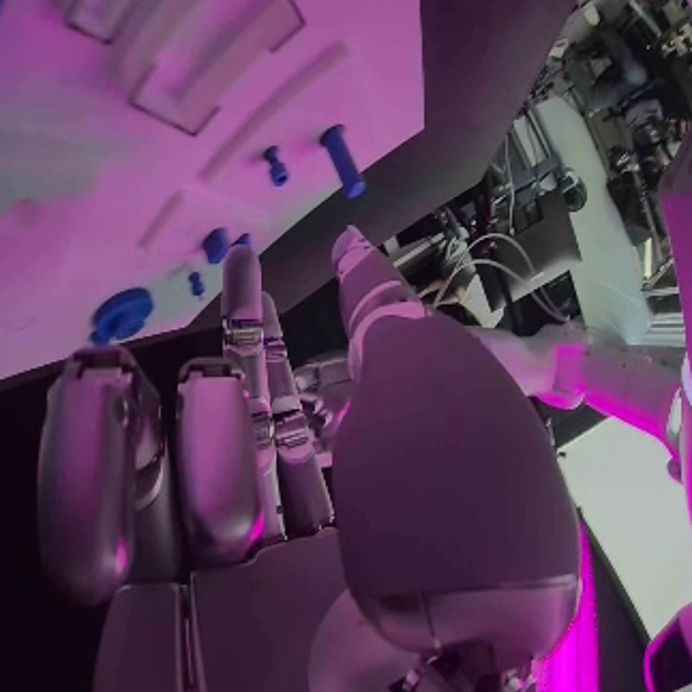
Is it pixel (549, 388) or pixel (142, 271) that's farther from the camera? pixel (549, 388)
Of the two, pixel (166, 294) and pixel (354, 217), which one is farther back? pixel (354, 217)
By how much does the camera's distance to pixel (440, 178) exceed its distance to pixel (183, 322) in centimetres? approx. 10.5 cm
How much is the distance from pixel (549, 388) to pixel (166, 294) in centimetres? approx. 55.9 cm
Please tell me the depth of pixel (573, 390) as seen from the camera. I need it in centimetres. approx. 40.4 cm
